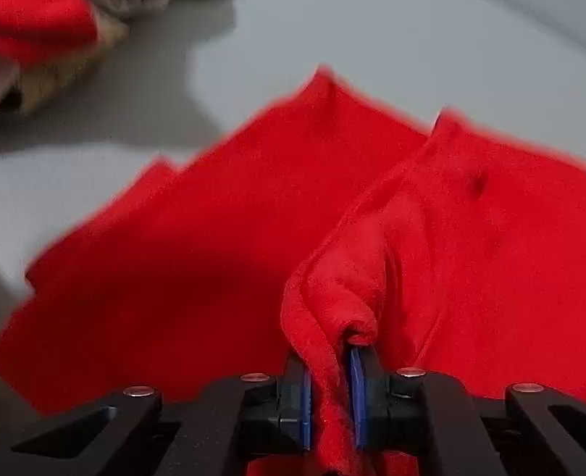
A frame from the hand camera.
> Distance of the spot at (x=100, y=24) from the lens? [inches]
9.2 inches
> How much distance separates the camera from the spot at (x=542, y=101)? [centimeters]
40.2 centimeters
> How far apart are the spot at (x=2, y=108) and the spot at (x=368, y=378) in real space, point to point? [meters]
0.212 meters
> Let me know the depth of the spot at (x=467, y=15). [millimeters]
466 millimeters
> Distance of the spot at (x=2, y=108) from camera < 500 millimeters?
Yes
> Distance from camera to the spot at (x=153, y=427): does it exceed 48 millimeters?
Yes
